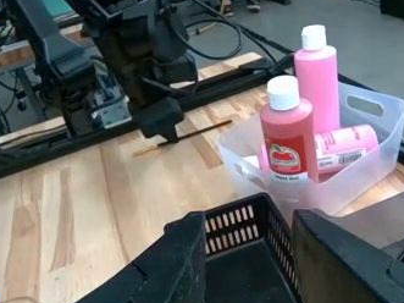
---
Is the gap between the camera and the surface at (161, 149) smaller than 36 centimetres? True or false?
False.
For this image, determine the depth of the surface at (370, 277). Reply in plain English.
Its depth is about 6.6 centimetres.
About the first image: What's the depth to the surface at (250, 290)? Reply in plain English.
Its depth is about 37.4 centimetres.
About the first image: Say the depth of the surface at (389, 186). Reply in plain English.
45.2 centimetres or so.
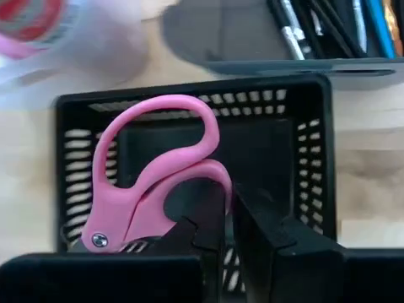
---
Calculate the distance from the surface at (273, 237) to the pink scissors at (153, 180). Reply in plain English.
~5.4 centimetres
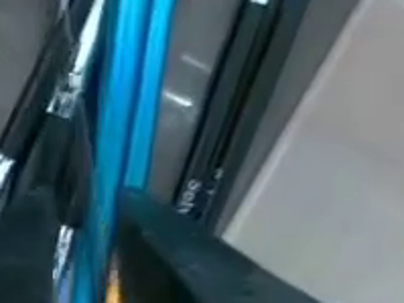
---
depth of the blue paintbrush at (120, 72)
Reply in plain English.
Roughly 15.0 centimetres.
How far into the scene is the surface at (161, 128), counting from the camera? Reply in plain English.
About 16.8 centimetres from the camera.
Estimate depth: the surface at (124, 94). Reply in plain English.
Maybe 15.1 centimetres.
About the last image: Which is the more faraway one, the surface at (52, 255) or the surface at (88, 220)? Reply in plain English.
I'd go with the surface at (88, 220).
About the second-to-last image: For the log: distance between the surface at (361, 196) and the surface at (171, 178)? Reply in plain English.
They're about 13.2 centimetres apart.
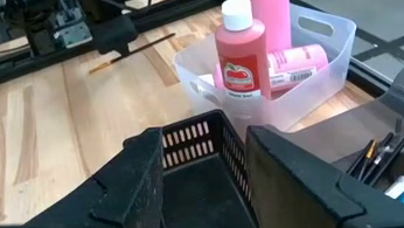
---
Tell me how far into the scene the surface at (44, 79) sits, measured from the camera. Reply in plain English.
64.3 centimetres.
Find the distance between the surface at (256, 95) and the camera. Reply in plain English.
Approximately 39.1 centimetres.
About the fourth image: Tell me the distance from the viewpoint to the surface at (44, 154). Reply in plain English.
That's 48.9 centimetres.
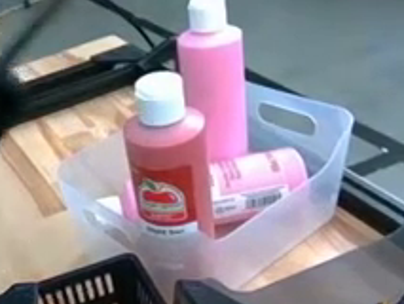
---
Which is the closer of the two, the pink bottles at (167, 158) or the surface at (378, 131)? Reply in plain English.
I'd say the pink bottles at (167, 158).
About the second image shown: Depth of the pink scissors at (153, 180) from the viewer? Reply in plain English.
10.3 centimetres from the camera.
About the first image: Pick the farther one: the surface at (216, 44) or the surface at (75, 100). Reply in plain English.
The surface at (216, 44), it's more distant.
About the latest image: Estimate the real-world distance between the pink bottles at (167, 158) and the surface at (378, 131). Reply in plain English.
About 211.7 centimetres, straight-line.
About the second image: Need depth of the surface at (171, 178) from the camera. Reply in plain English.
It's about 10.4 centimetres away.
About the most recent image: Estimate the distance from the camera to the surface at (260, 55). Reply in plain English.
Its depth is about 308.7 centimetres.
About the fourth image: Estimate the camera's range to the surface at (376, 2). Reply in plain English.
It's 250.8 centimetres away.
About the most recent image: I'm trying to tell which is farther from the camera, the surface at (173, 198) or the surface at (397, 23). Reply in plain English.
My answer is the surface at (397, 23).
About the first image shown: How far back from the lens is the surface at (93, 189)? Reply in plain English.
59.7 centimetres, roughly.
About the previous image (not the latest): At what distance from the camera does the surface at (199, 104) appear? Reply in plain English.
47.7 centimetres or so.
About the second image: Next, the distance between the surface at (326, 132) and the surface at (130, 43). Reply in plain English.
13.4 centimetres or so.
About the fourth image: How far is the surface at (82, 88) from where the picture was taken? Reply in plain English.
I'd estimate 60.2 centimetres.
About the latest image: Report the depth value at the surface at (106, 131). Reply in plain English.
It's about 68.2 centimetres away.
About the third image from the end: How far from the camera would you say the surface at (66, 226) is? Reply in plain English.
Estimated at 15.5 centimetres.
